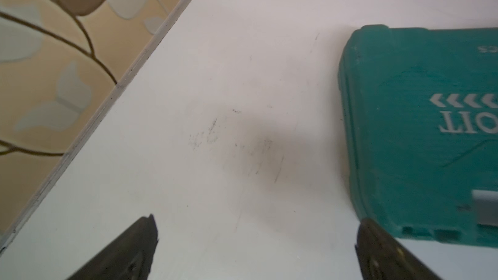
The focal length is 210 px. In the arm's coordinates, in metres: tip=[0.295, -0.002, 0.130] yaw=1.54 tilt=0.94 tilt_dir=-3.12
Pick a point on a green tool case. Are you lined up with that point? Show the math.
Green tool case: pixel (446, 133)
Spot straight below the gripper: (263, 225)
Gap right in the image ~ 0.156 m
Gap up in the image ~ 0.064 m
Image right, in the arm's axes = (cos(yaw), sin(yaw)) = (cos(1.54), sin(1.54)) = (0.031, 1.000)
Image up, in the arm's axes = (-sin(yaw), cos(yaw)) = (-1.000, 0.031)
Move = gap right * image right + gap up * image up = 0.156 * (0.031, 1.000) + 0.064 * (-1.000, 0.031) = (-0.059, 0.158) m
Goal = tip + move = (0.295, -0.002) + (-0.059, 0.158) = (0.236, 0.156) m
Distance to move = sqrt((-0.059)**2 + 0.158**2) = 0.169 m
Lined up (within 0.02 m)? 0.169 >= 0.02, so no
